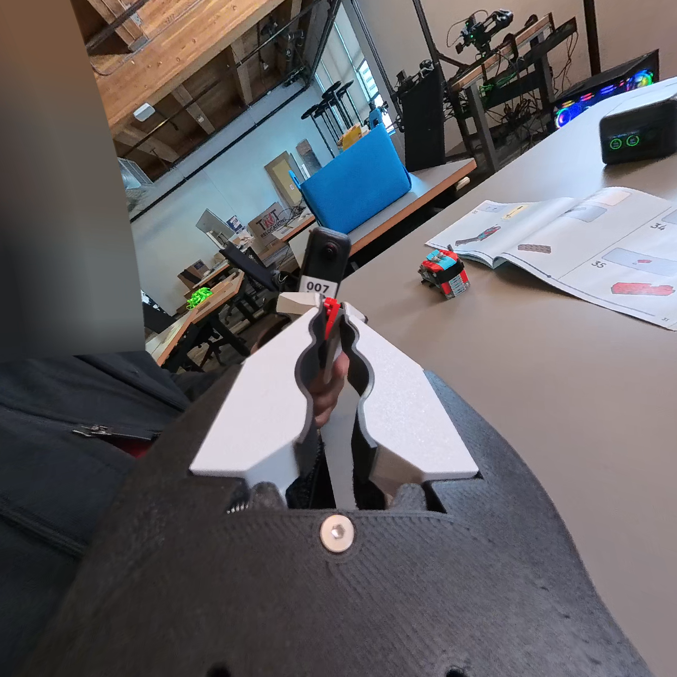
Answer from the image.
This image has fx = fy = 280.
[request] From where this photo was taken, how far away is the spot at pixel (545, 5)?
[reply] That's 230.6 centimetres.
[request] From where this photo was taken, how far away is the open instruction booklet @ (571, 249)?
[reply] That's 28.3 centimetres.
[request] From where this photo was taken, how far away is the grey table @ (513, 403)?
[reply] That's 21.6 centimetres.
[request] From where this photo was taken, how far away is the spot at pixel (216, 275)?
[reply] That's 394.7 centimetres.
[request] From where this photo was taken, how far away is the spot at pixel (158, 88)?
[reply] That's 351.9 centimetres.
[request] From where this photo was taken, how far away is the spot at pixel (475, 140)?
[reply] That's 309.6 centimetres.
